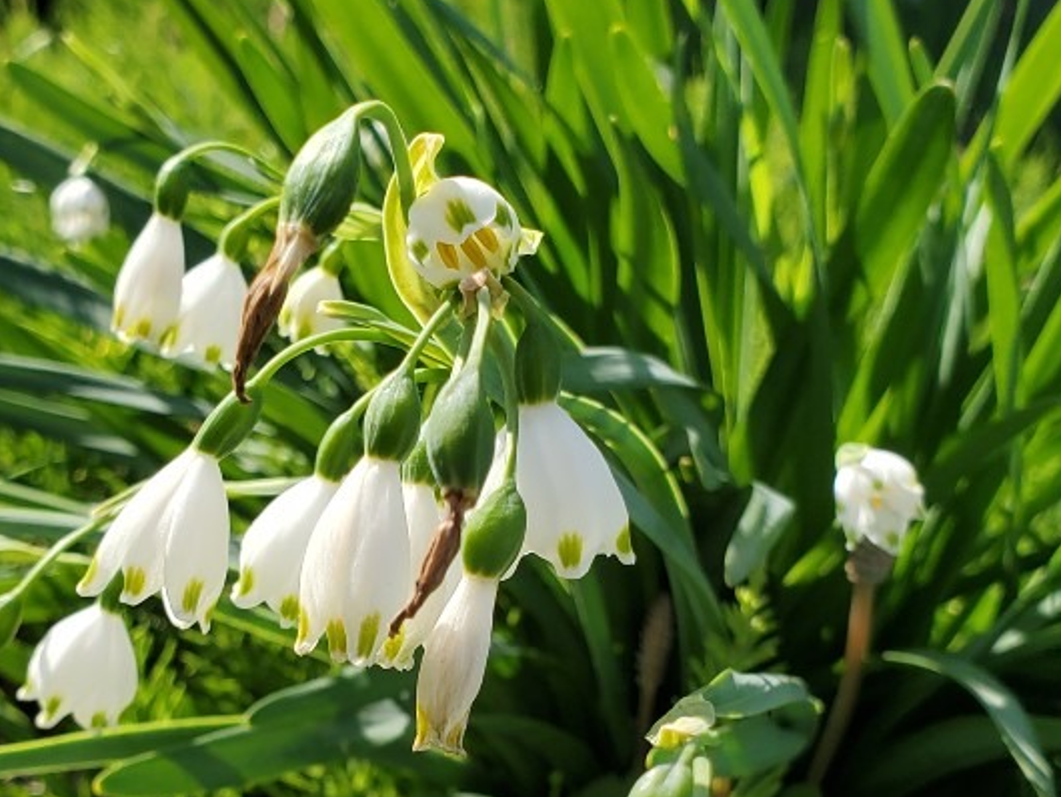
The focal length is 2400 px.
Taking the drooping white flower seen at x=357, y=565 as the reference, how far behind it is the point at x=621, y=741 in depth (centimeters)? Roughly is fine. -> Approx. 14 cm.
Taking the point at x=565, y=463 as the reference, how far behind it is the point at x=461, y=779 in depth (centimeters)? Roughly is fine. -> Approx. 14 cm.
Based on this photo, what's the distance between the point at x=621, y=741 and the drooping white flower seen at x=357, y=565 (centimeters)? Roughly is fine. -> Approx. 14 cm.
I want to know how far the point at x=797, y=615 is from the camera. (in centimeters) Roughly is fine. -> Approx. 38 cm.
